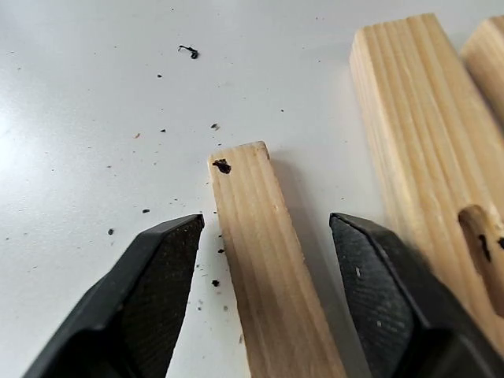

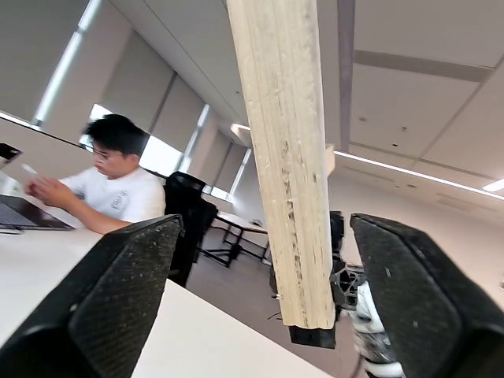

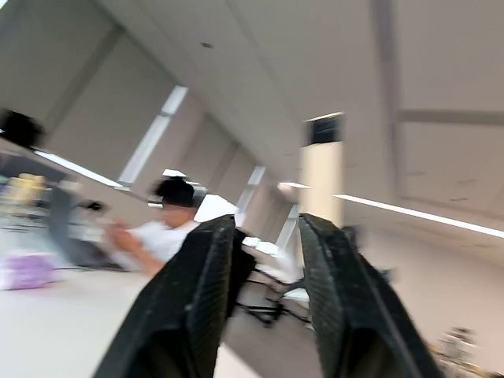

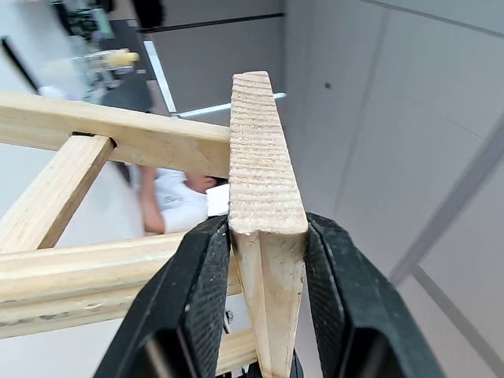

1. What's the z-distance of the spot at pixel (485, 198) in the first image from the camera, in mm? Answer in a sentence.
The spot at pixel (485, 198) in the first image sits 79 mm from the camera.
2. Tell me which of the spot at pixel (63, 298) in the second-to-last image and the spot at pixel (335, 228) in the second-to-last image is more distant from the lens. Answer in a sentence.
For the spot at pixel (63, 298) in the second-to-last image versus the spot at pixel (335, 228) in the second-to-last image, the deeper object is the spot at pixel (63, 298) in the second-to-last image.
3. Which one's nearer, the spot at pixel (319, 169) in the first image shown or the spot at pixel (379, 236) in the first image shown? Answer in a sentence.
Of the two, the spot at pixel (319, 169) in the first image shown and the spot at pixel (379, 236) in the first image shown, the one nearest the camera is the spot at pixel (379, 236) in the first image shown.
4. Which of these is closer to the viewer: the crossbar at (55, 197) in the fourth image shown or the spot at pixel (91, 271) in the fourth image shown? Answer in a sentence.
From the camera's viewpoint, the closer of the crossbar at (55, 197) in the fourth image shown and the spot at pixel (91, 271) in the fourth image shown is the spot at pixel (91, 271) in the fourth image shown.
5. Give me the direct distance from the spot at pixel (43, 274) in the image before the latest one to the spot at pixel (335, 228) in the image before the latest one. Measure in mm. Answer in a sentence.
From the spot at pixel (43, 274) in the image before the latest one to the spot at pixel (335, 228) in the image before the latest one it is 761 mm.
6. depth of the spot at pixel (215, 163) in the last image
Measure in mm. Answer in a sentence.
By my estimate, the spot at pixel (215, 163) in the last image is 152 mm from the camera.
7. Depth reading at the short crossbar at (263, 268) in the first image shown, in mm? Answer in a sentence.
The z-distance from the camera to the short crossbar at (263, 268) in the first image shown is 85 mm.
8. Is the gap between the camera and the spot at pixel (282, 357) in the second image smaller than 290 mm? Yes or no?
No
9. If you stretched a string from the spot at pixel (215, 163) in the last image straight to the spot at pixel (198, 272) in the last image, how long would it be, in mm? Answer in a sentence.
As the crow flies, the spot at pixel (215, 163) in the last image to the spot at pixel (198, 272) in the last image is 100 mm.
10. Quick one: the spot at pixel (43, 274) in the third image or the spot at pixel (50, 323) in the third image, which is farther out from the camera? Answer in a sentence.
Given the spot at pixel (50, 323) in the third image and the spot at pixel (43, 274) in the third image, the farther one from the lens is the spot at pixel (43, 274) in the third image.
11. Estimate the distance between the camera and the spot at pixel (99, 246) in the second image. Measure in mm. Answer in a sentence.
The spot at pixel (99, 246) in the second image sits 66 mm from the camera.
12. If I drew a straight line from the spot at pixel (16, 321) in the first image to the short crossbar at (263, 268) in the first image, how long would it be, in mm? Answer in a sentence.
From the spot at pixel (16, 321) in the first image to the short crossbar at (263, 268) in the first image it is 99 mm.
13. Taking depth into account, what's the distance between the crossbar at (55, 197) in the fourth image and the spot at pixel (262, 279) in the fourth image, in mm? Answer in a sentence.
The 3D distance between the crossbar at (55, 197) in the fourth image and the spot at pixel (262, 279) in the fourth image comes to 105 mm.
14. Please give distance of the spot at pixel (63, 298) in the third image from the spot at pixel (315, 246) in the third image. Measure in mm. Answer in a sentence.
The spot at pixel (315, 246) in the third image lies at a distance from the spot at pixel (63, 298) in the third image of about 762 mm.
